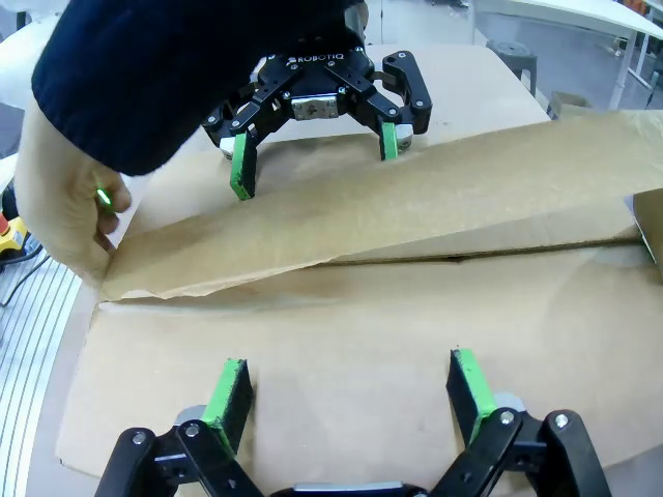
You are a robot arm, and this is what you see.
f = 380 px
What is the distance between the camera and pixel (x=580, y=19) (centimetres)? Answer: 102.2 centimetres.
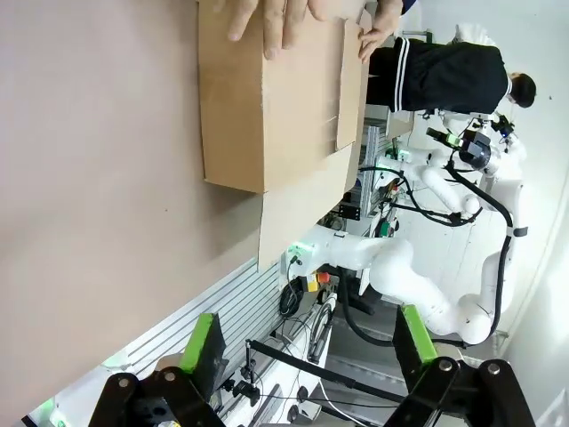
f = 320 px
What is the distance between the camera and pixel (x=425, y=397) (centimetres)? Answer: 7.7 centimetres.
